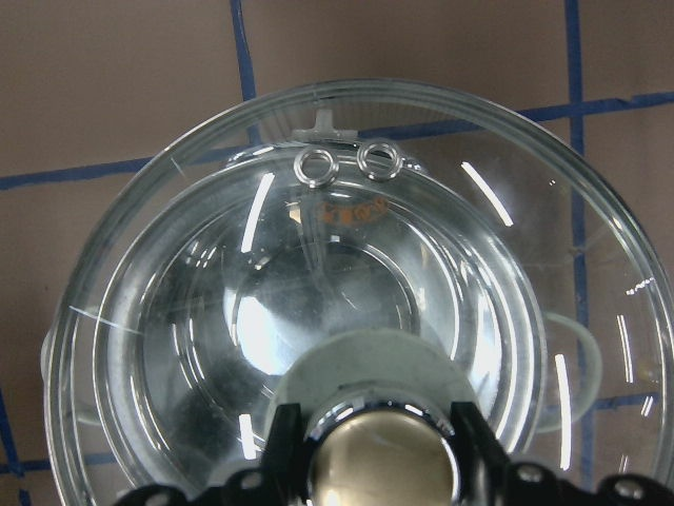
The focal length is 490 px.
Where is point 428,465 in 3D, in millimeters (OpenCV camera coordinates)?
(23, 58, 131)

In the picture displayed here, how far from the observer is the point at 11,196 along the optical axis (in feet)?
1.225

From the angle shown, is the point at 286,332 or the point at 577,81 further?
the point at 577,81

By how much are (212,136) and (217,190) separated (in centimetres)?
2.3

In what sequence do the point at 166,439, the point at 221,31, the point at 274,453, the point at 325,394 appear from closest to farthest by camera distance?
the point at 274,453 → the point at 325,394 → the point at 166,439 → the point at 221,31

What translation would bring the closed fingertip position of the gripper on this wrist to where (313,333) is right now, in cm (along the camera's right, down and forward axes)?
(-2.5, -2.0, 7.5)

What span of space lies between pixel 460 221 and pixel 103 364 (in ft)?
0.547

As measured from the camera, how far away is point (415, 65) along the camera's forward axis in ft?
1.166

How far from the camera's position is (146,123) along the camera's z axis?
1.193 ft

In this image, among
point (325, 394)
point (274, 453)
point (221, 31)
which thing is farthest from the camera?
point (221, 31)

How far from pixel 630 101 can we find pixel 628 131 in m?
0.021

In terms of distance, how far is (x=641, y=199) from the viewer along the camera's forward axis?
36.9cm

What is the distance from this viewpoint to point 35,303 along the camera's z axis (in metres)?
0.386

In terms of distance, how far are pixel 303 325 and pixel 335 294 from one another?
0.021 m

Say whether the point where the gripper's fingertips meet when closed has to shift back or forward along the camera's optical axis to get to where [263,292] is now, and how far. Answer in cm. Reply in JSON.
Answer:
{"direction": "forward", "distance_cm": 7.2}

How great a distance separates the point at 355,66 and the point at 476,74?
8.9 centimetres

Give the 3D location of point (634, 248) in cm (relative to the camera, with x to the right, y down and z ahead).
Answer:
(11.5, -0.1, 19.2)

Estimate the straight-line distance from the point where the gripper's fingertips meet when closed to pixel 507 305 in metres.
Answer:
0.098

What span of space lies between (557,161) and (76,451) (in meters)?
0.228

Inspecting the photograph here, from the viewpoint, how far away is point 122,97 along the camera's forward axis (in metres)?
0.361

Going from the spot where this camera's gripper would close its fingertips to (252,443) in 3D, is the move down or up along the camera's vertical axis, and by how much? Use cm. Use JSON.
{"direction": "down", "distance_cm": 3.0}

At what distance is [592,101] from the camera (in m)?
0.358

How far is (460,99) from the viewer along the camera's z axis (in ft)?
0.638

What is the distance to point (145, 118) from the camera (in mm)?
363

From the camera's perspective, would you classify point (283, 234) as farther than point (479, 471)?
Yes

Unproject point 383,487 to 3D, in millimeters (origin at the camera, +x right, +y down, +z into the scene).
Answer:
(11, 63, 129)

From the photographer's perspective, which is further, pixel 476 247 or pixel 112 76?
pixel 112 76
